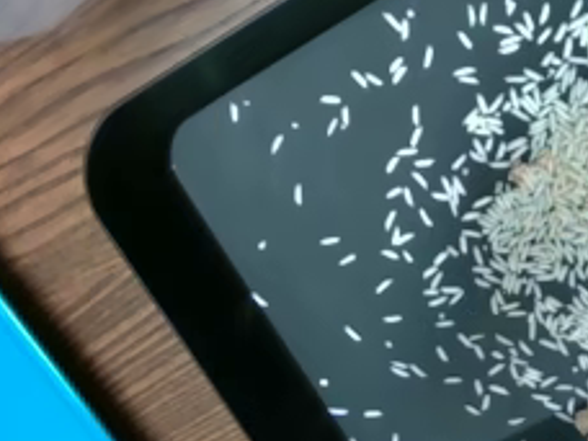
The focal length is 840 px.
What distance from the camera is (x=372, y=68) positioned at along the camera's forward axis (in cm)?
26.4

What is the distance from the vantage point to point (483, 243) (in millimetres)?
268

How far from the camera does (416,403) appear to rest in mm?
287

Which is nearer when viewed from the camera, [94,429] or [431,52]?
[431,52]

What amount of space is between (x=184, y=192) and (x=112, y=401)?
0.087 meters

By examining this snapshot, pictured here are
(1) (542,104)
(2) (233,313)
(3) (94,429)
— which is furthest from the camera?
(3) (94,429)

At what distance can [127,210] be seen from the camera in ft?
0.861

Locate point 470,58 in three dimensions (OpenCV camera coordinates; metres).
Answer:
(0.055, -0.050, 0.257)

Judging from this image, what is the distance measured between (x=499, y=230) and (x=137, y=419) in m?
0.150

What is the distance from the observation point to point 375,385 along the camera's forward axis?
288mm

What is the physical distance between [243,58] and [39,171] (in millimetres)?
83

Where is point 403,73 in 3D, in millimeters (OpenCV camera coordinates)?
(35, -46, 262)

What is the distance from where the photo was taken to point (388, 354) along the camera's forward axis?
11.20 inches

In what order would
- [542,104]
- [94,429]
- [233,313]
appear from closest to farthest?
[542,104] → [233,313] → [94,429]

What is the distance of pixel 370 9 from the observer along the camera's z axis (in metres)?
0.260

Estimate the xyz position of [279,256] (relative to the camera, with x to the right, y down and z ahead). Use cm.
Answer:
(-0.4, 1.2, 28.5)

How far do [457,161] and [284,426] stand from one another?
0.104 meters

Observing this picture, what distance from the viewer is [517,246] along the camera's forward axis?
0.266m

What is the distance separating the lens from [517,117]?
25.8 cm

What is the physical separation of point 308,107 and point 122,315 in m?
0.102

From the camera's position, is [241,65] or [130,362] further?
[130,362]

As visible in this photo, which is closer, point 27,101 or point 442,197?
point 442,197

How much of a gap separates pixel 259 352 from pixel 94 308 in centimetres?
6.4
